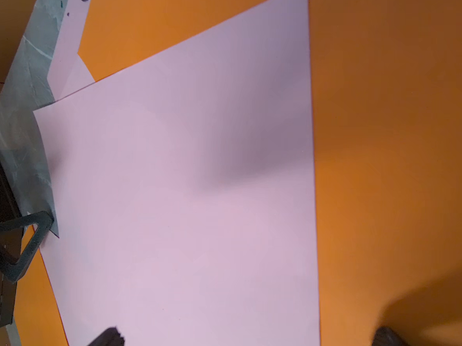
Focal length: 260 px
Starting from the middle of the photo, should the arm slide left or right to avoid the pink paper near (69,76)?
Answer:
right
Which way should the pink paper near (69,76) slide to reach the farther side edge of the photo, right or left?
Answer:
right
